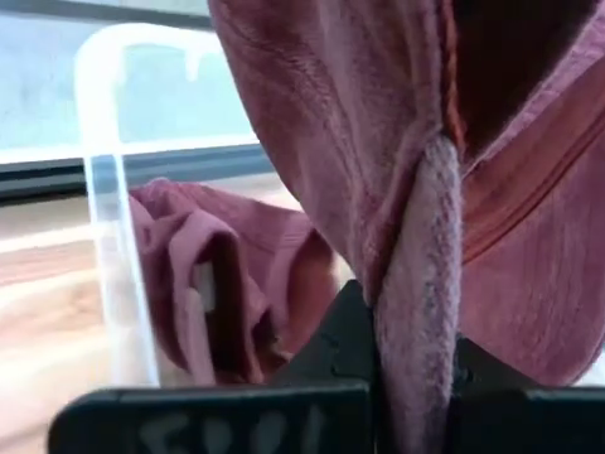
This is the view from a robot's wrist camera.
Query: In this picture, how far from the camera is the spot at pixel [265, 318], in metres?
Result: 0.274 metres.
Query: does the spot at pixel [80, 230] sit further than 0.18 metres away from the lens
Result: yes
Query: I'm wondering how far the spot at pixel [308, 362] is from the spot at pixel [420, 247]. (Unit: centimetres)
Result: Straight line: 2.5 centimetres.
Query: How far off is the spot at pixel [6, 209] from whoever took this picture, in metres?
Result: About 0.286 metres.
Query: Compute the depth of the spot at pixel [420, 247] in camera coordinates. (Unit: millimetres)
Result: The depth is 63 millimetres.
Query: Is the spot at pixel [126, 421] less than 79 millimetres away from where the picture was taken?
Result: yes
